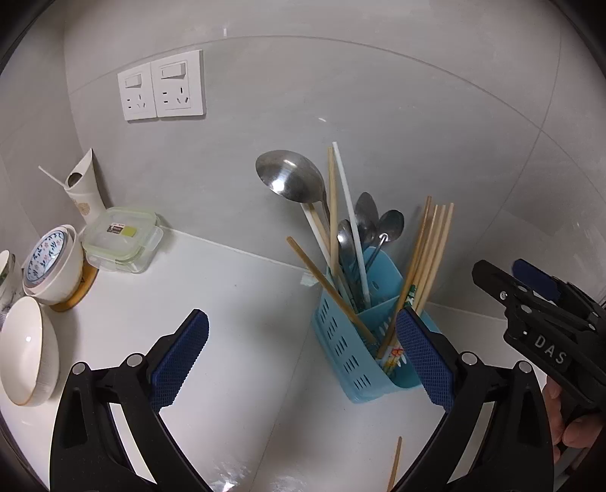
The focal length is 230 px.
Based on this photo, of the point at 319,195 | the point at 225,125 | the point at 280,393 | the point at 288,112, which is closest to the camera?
the point at 319,195

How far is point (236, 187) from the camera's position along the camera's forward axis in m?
0.314

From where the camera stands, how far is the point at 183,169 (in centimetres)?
31.4

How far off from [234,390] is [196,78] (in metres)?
0.393

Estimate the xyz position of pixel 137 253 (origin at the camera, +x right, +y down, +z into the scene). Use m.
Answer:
(-0.277, 0.008, 0.326)

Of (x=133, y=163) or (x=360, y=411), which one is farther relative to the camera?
(x=133, y=163)

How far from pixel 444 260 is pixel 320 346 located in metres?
0.222

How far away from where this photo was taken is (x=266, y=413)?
0.803ft

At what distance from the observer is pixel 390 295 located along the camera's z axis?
261 mm

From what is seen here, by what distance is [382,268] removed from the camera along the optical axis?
0.268 m

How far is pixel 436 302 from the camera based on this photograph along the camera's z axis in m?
0.368

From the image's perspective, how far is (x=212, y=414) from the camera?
0.761 feet

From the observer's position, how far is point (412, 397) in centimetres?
26.3

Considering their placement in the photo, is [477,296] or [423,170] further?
[477,296]

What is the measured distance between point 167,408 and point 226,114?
39.0 centimetres

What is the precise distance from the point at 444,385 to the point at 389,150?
22.4 cm

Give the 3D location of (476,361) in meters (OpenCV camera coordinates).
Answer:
(0.063, 0.041, 0.058)
